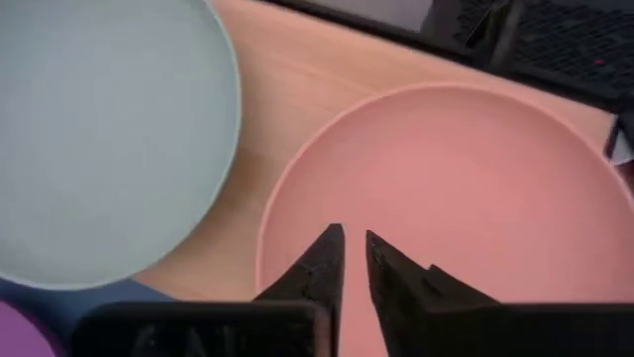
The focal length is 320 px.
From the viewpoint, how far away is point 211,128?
0.20m

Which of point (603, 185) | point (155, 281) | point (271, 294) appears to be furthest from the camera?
point (155, 281)

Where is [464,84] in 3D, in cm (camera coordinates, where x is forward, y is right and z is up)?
(16.9, 7.7, 5.1)

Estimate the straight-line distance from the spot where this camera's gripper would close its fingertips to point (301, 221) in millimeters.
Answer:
84

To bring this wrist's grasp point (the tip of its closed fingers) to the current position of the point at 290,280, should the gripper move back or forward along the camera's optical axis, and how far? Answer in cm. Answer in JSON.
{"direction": "back", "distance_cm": 4.2}

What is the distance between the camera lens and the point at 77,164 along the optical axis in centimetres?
20.9

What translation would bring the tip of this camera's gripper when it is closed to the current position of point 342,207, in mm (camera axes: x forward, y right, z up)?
(81, 3, 2)

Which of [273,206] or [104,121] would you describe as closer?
[273,206]

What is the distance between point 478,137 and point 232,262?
162mm

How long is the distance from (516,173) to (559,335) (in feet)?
0.55

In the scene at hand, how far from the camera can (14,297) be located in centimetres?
24.2

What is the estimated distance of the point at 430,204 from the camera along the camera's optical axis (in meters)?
0.18

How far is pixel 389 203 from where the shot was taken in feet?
0.61

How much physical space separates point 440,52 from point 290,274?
21.1cm

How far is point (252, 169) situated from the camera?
197 mm

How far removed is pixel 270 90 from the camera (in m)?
0.20

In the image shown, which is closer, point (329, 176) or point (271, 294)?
point (271, 294)

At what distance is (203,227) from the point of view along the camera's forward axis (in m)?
0.20

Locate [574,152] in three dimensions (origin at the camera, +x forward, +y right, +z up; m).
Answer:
(0.168, 0.135, 0.015)

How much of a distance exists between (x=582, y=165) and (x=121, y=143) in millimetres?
271

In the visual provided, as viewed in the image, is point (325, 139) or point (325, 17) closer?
point (325, 139)

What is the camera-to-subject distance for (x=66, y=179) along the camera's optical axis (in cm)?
20.9

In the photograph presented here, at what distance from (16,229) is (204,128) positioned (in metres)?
0.13

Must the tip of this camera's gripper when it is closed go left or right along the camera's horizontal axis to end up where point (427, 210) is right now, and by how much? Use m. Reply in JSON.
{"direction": "right", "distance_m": 0.052}

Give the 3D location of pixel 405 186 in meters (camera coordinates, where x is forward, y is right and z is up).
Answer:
(0.187, 0.050, -0.004)

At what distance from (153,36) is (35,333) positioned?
8.75 inches

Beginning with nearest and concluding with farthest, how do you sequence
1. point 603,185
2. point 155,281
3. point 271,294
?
point 271,294 < point 603,185 < point 155,281
